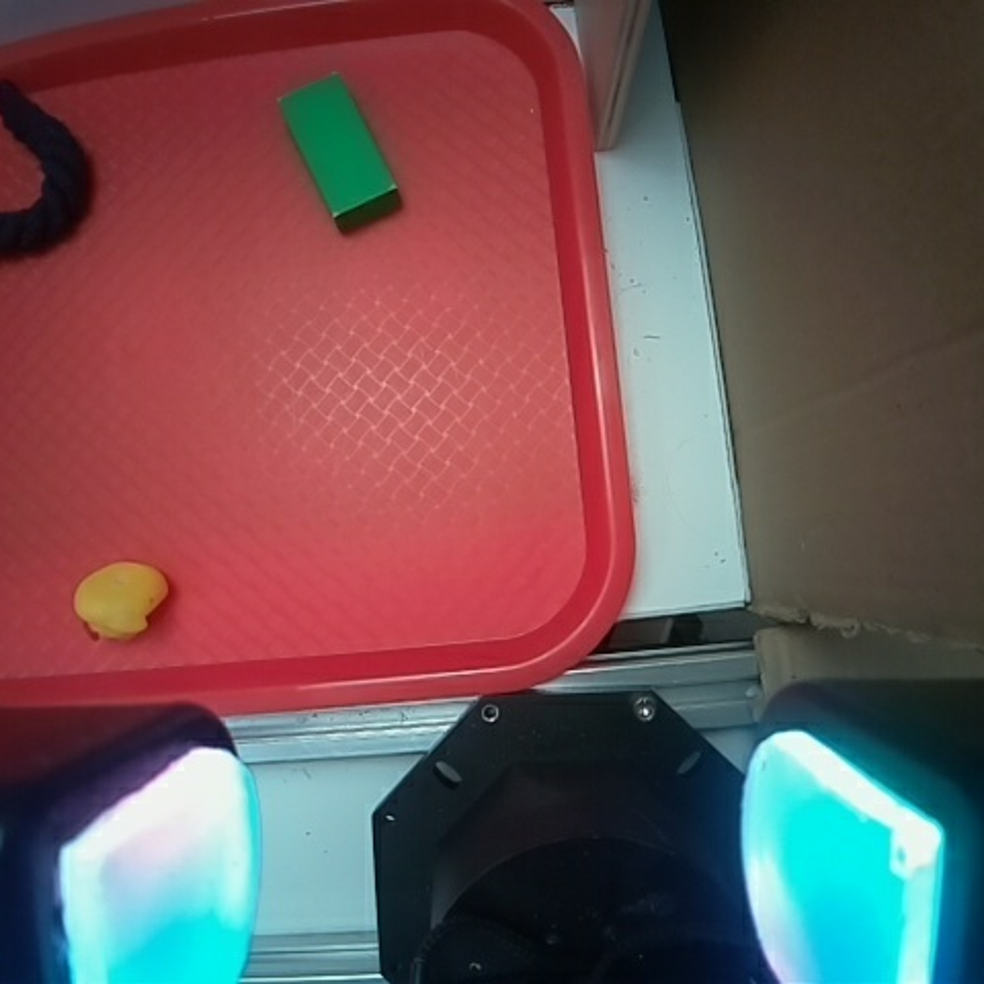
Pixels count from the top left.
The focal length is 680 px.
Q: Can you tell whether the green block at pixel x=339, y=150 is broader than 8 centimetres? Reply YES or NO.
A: NO
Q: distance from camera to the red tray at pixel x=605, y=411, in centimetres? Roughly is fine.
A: ~27 centimetres
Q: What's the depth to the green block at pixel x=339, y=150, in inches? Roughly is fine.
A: ~11 inches
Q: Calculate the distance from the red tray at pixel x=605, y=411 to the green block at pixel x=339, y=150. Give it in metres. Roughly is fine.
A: ~0.16 metres
